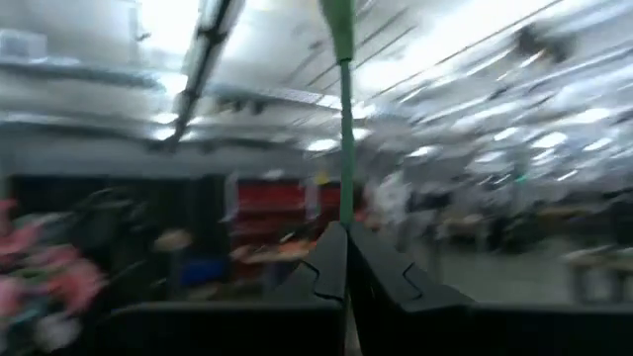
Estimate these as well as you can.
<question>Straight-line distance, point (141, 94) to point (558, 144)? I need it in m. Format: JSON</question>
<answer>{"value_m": 5.28}</answer>
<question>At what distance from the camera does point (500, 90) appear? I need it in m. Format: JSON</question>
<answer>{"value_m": 3.94}</answer>
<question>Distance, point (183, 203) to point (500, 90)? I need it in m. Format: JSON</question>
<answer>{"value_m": 4.26}</answer>
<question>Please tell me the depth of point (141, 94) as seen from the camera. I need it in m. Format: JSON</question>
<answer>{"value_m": 3.62}</answer>
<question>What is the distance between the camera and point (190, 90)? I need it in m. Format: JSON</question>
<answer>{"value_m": 3.04}</answer>
